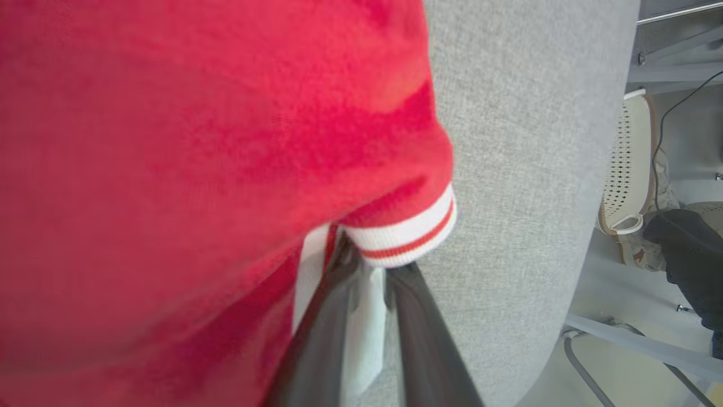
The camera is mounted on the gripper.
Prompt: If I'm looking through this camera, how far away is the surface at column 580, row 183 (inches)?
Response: 6.6in

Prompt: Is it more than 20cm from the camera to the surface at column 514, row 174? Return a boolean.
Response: false

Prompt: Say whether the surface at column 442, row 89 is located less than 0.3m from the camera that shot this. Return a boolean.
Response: true

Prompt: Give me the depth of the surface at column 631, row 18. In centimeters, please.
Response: 17.3cm

